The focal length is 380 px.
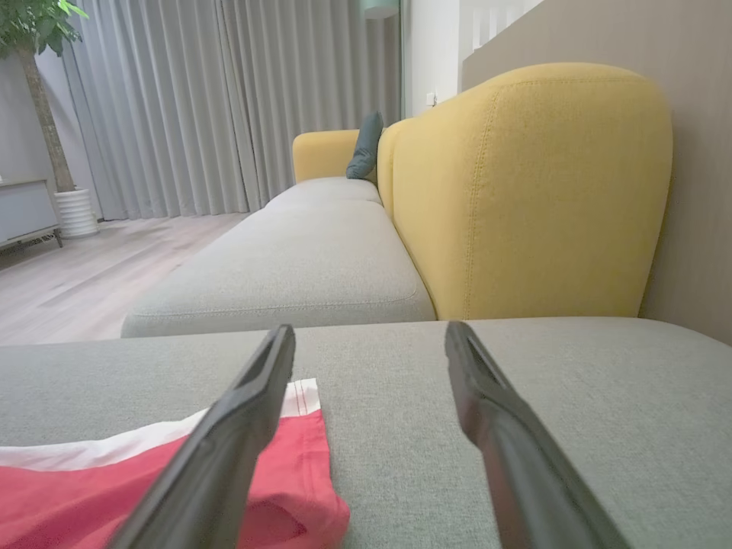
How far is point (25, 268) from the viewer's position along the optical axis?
2280 millimetres

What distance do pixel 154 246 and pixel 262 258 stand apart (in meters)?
2.235

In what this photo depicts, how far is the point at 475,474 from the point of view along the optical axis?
0.232 metres

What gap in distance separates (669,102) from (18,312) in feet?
7.460

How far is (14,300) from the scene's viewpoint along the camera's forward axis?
174.9cm

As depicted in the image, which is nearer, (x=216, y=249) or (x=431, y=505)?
(x=431, y=505)

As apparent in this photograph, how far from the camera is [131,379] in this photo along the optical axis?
0.359 m

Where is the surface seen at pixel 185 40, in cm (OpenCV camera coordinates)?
(-159.3, -206.8, 341.9)

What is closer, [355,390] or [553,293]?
[355,390]

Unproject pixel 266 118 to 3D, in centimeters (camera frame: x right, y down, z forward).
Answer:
(-93.9, -146.5, 365.3)

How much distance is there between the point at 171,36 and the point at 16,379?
3980mm

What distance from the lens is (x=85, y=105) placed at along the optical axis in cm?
352.6

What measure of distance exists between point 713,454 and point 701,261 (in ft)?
1.255

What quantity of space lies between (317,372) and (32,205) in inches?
127.11

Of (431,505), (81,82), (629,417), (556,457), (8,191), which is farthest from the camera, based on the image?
(81,82)

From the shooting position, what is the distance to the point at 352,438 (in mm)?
264

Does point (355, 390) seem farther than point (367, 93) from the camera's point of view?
No

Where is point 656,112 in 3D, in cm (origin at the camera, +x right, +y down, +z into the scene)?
(38.7, -21.6, 50.6)

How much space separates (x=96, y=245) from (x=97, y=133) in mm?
1459

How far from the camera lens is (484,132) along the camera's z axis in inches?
20.93

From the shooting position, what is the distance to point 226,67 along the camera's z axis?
3495 millimetres

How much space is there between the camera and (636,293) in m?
0.580

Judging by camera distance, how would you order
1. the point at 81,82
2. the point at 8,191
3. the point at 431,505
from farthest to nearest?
the point at 81,82, the point at 8,191, the point at 431,505
